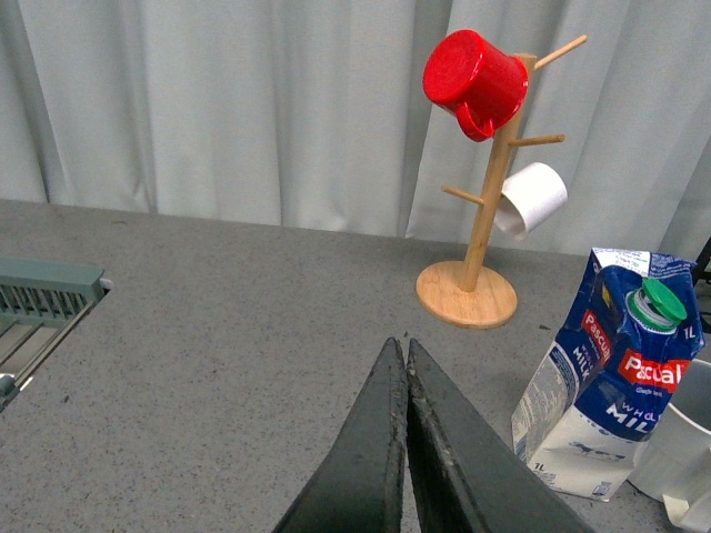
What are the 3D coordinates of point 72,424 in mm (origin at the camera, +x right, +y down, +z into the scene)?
(-250, 134, 390)

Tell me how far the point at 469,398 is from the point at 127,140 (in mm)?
598

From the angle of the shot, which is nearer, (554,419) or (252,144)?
(554,419)

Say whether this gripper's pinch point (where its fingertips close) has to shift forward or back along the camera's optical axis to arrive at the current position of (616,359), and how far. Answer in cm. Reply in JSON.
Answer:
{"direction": "forward", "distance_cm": 17.1}

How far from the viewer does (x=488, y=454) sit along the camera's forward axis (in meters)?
0.066

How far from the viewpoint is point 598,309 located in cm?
30.2

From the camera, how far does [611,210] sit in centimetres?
64.3

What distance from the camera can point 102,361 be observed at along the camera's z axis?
0.453m

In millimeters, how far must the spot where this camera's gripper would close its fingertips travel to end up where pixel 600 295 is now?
246

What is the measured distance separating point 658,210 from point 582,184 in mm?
121

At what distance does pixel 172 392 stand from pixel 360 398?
40.0 cm

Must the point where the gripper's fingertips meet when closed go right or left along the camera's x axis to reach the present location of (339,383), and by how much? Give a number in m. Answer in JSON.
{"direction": "left", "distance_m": 0.026}

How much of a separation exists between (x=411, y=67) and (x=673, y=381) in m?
0.464

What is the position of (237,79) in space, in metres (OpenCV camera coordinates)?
(-0.156, -0.257, 0.585)

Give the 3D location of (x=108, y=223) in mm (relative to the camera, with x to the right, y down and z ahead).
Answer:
(-380, -77, 679)

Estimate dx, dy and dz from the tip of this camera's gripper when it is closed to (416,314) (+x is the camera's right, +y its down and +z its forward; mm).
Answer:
(64, 32, 443)

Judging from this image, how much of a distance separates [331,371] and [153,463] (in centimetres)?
18.0

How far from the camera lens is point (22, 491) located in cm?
34.0

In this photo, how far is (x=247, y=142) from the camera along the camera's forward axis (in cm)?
63.3

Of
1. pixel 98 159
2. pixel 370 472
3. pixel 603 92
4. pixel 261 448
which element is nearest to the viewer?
pixel 370 472

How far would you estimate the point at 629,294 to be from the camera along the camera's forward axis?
0.280 meters

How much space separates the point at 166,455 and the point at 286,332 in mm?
178

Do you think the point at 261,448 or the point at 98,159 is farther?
the point at 98,159

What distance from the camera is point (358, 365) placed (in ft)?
1.539

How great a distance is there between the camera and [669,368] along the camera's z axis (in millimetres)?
262

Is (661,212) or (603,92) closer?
(603,92)

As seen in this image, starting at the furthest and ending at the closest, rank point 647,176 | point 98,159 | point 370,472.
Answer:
point 98,159
point 647,176
point 370,472
